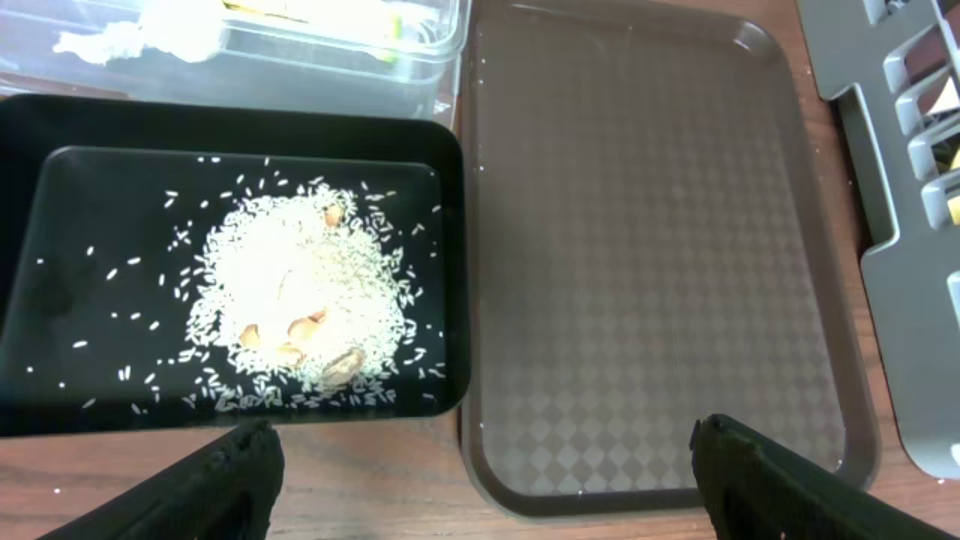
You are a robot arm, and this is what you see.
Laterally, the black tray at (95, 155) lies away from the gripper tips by 0.248 m left.
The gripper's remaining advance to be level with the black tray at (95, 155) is 0.237 m.
